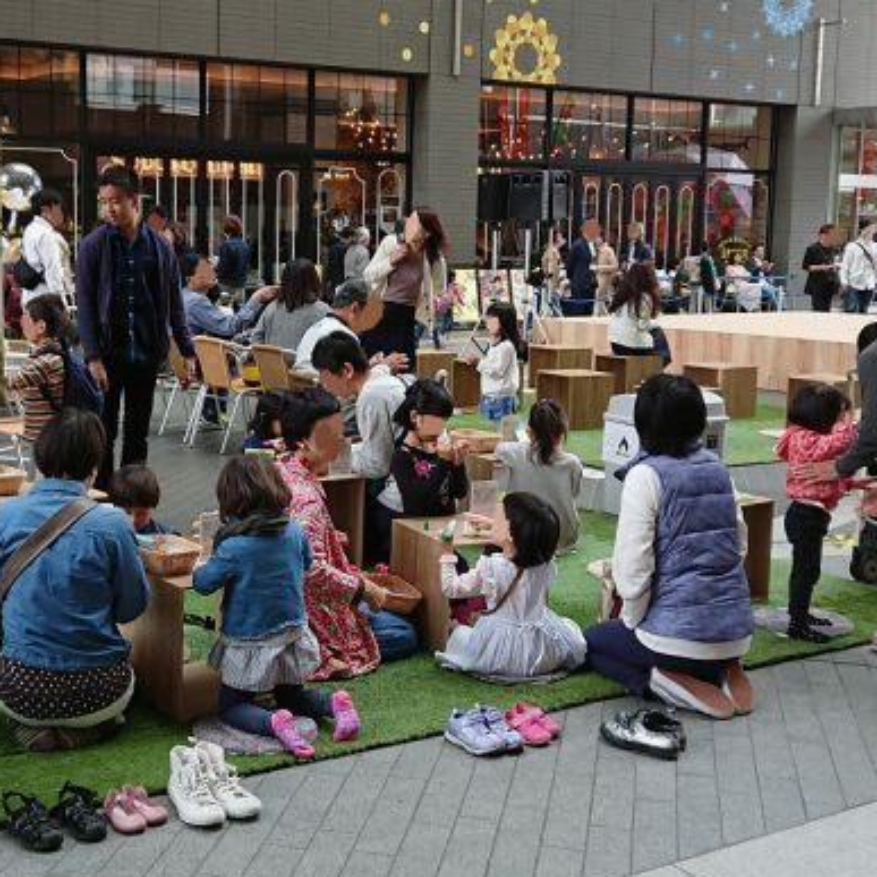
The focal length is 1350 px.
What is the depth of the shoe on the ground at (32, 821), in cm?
383.2
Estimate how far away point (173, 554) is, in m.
4.871
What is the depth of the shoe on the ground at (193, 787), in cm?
408.6
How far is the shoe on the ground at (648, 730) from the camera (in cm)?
463.7
